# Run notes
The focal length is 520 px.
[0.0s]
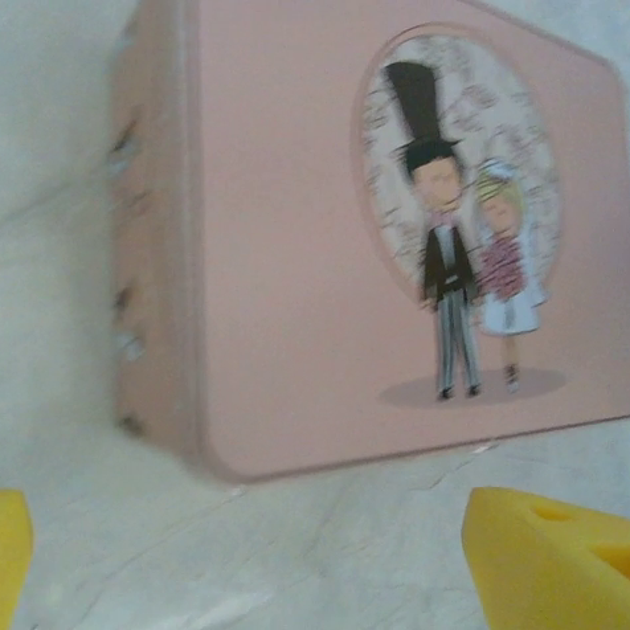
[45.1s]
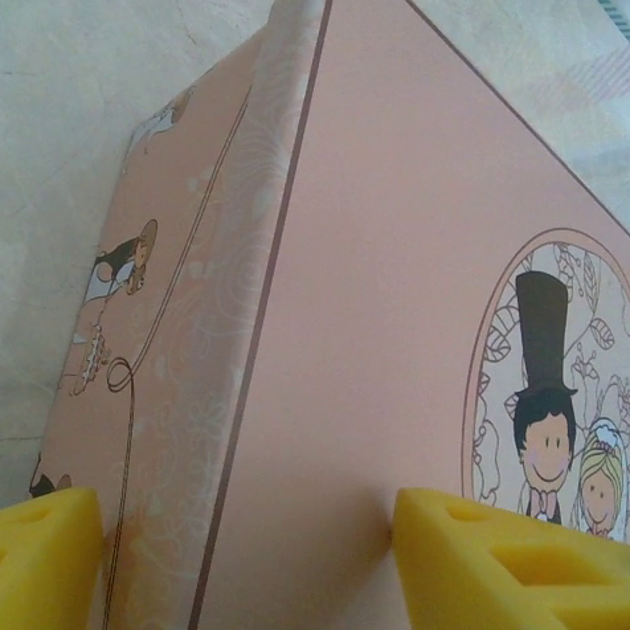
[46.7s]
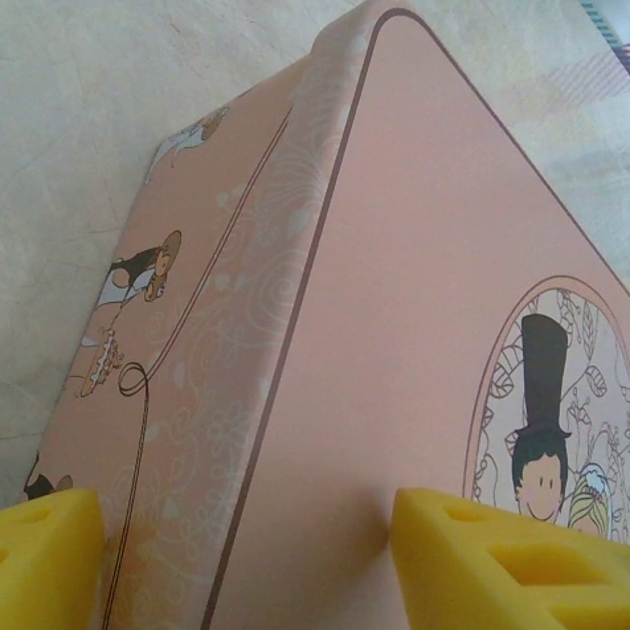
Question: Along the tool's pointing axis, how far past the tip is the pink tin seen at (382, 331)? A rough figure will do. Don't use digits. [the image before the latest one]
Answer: Two centimetres

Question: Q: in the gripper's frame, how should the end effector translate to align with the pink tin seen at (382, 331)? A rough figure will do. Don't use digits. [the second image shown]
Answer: Right three centimetres / up three centimetres

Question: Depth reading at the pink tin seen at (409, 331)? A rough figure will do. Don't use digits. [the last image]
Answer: Ten centimetres

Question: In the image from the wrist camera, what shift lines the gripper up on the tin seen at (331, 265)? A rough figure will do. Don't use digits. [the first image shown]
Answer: Right three centimetres / up two centimetres

